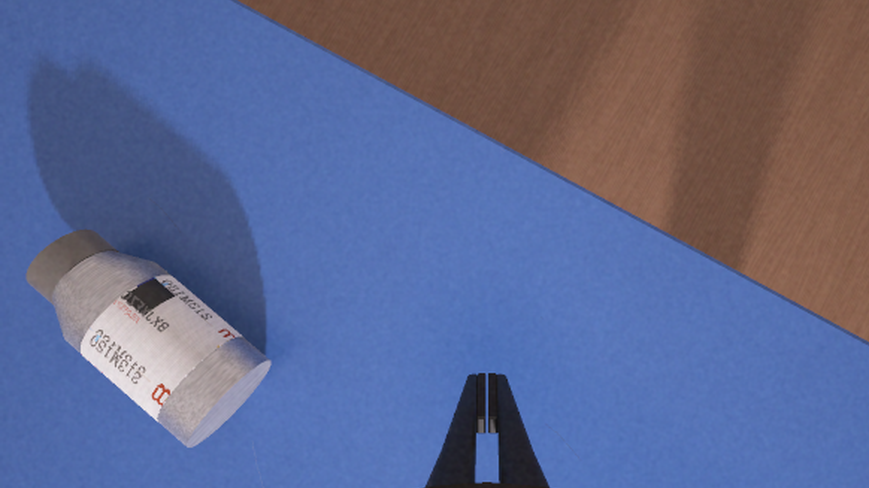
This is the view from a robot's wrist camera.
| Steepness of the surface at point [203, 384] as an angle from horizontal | 20 deg |
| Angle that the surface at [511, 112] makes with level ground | 0 deg |
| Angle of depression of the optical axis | 84 deg |
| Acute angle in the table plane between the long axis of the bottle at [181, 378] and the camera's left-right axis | 39 deg |
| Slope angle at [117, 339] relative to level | 1 deg |
